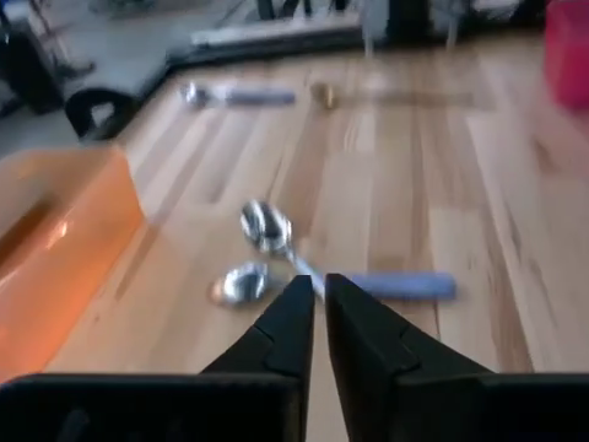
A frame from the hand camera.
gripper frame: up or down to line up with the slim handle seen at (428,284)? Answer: down
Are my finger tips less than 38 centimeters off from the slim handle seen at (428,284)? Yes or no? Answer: yes
